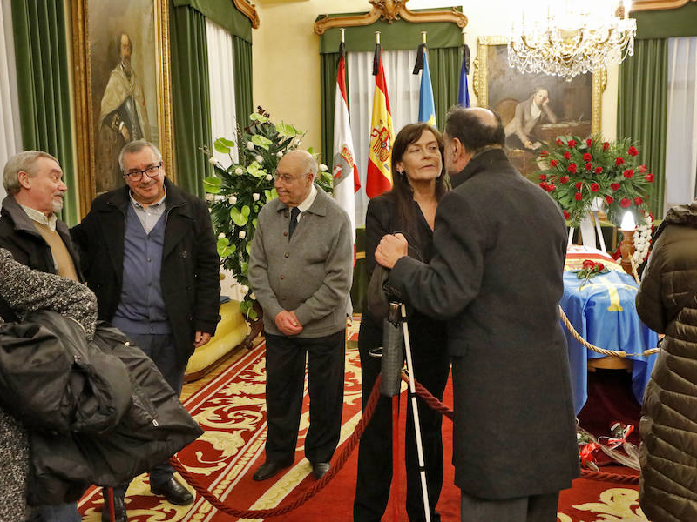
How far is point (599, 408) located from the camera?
437cm

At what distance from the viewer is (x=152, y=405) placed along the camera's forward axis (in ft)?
6.33

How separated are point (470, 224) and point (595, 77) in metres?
7.22

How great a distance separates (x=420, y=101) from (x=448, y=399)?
4140 mm

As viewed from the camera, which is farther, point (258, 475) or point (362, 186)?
point (362, 186)

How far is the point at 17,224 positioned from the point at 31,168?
0.32 metres

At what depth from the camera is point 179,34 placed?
6526 mm

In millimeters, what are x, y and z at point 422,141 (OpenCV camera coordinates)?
(317, -516, 2740)

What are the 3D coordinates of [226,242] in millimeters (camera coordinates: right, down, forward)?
(-1090, -167, 5639)

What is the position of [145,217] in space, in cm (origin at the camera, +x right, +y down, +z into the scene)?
(-102, -22, 316)

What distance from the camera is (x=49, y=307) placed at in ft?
5.85

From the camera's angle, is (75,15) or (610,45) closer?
(75,15)

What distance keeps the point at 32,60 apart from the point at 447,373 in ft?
11.8

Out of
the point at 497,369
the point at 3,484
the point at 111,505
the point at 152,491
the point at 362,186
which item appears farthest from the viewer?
the point at 362,186

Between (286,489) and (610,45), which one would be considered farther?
(610,45)

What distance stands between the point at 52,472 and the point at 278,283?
1.92m

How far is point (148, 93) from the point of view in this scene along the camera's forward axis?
19.6ft

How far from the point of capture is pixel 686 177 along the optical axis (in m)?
8.31

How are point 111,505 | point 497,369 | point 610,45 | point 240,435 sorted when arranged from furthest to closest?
point 610,45 > point 240,435 > point 111,505 > point 497,369

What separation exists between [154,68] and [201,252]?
351 centimetres

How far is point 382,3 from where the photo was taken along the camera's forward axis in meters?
8.39

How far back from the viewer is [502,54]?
8370 millimetres

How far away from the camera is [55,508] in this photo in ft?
6.66
